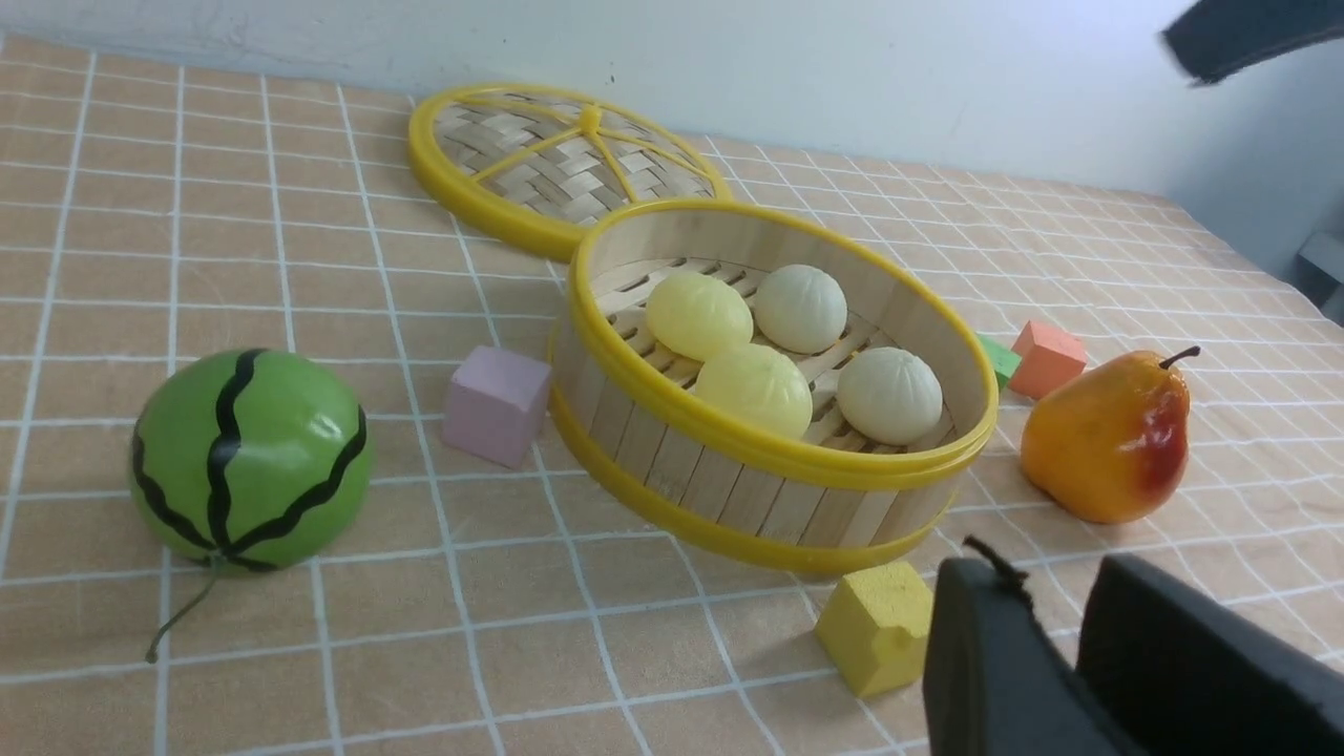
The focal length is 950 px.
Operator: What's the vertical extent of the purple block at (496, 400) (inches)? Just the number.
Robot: 1.4
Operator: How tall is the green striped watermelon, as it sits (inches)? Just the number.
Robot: 2.9
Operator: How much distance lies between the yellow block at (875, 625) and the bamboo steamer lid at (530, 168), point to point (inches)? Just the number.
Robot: 14.3
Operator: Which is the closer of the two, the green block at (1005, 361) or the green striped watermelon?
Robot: green striped watermelon
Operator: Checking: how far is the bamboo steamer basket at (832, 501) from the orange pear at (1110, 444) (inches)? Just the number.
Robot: 6.8
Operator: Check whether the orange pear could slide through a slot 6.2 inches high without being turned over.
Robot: Yes
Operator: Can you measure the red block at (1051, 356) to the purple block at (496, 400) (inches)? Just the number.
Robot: 14.1
